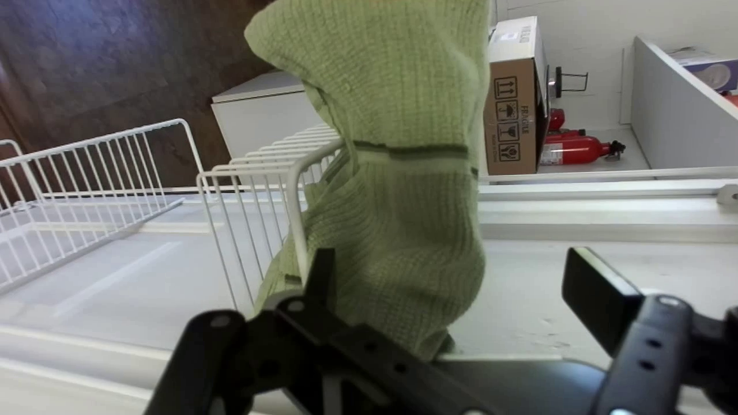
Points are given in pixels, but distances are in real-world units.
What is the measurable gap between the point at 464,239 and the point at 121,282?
378 mm

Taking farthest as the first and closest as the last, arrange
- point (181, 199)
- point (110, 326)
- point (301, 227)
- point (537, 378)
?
point (181, 199) > point (110, 326) > point (301, 227) > point (537, 378)

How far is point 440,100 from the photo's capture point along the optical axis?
147 millimetres

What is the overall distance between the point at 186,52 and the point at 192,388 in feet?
4.060

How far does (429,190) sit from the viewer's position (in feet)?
0.500

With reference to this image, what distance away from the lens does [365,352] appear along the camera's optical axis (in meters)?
0.089

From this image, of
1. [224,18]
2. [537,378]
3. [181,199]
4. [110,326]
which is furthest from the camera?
[224,18]

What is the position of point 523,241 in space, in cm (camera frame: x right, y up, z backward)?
(12.2, -2.5, -34.0)

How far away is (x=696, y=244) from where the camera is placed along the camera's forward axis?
0.323 metres

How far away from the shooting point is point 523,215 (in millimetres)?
376

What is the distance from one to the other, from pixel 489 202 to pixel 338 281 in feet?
0.896

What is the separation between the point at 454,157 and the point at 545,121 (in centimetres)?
95.9

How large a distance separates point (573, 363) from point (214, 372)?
3.08 inches

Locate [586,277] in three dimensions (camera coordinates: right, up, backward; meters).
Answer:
(0.073, -0.023, -0.144)

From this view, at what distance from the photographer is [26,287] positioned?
0.435 metres

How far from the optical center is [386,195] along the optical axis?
0.160m

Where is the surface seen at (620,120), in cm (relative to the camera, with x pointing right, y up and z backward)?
(85.1, 31.0, -145.0)

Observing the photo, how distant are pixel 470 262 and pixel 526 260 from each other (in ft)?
0.579

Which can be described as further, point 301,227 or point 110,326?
point 110,326

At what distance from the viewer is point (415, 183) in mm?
153

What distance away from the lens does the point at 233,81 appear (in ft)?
4.301

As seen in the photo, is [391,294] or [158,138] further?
[158,138]

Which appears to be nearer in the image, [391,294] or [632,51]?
[391,294]
